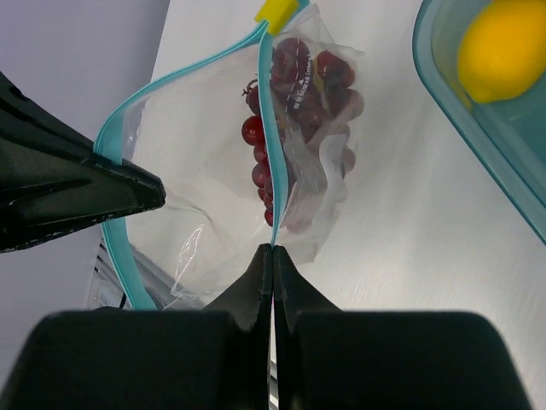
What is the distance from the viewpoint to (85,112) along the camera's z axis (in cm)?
65.5

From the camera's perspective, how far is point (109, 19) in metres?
0.632

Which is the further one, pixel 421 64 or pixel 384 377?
pixel 421 64

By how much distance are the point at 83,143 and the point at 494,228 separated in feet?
1.068

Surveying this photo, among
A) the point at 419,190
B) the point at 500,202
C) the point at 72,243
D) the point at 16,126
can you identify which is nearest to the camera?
the point at 16,126

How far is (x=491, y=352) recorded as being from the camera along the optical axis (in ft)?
0.104

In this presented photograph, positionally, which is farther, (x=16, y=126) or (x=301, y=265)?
(x=301, y=265)

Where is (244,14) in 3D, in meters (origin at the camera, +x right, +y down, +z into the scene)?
(-0.050, -0.302, 0.518)

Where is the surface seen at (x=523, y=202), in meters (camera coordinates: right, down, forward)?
(0.163, -0.004, 0.218)

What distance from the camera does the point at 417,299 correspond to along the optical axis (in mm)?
335

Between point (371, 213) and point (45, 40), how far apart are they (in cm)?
61.9

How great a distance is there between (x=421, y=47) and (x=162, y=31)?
2.044ft

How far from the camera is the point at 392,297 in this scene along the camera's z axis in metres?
0.351

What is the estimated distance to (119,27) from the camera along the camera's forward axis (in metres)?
0.649

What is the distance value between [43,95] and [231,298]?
2.258 ft

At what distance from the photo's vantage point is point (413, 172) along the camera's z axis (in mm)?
346

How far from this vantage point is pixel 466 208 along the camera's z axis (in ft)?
1.029

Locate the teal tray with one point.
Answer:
[477,120]
